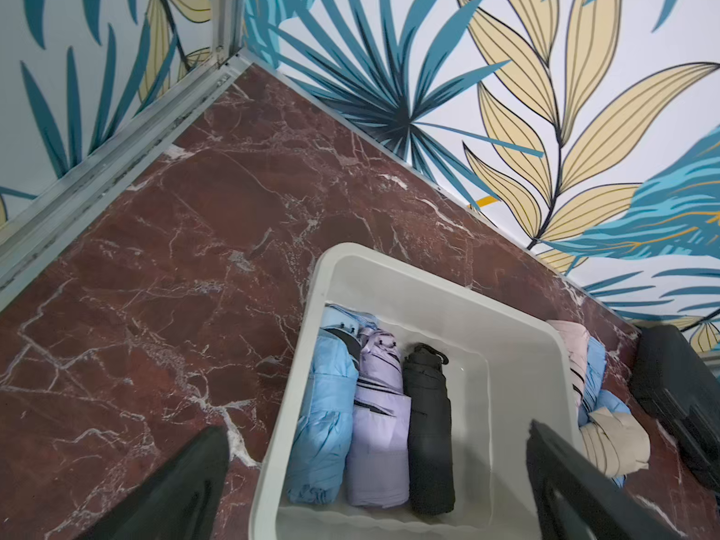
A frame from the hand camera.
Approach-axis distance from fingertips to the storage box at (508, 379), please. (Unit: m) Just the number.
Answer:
0.220
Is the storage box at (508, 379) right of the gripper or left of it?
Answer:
right
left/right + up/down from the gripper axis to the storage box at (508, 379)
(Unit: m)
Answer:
right by 0.168, then down by 0.208
